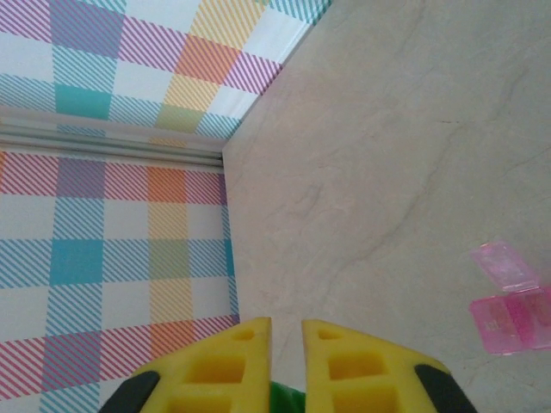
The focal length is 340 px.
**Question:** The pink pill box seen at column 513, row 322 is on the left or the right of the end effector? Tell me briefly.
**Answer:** Right, judging by the image.

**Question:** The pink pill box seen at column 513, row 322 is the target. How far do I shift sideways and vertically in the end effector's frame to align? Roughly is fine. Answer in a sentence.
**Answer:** The gripper should go 7 in to the right and 4 in down.

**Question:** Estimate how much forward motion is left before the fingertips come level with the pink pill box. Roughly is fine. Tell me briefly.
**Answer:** About 5 in along the axis.

